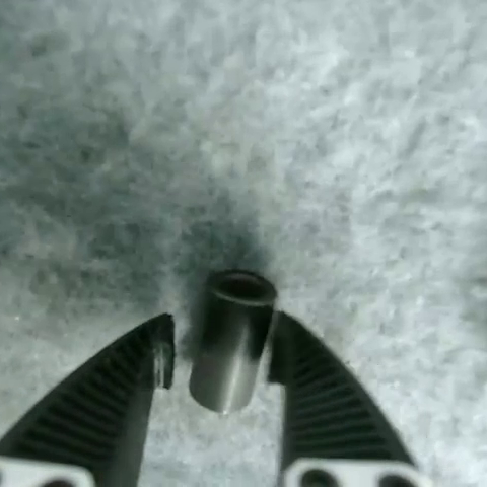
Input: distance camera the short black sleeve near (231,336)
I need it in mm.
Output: Approximately 109 mm.
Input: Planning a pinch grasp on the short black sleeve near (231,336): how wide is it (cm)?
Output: Approximately 1.6 cm.
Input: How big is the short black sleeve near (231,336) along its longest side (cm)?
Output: I'd say 3.7 cm.
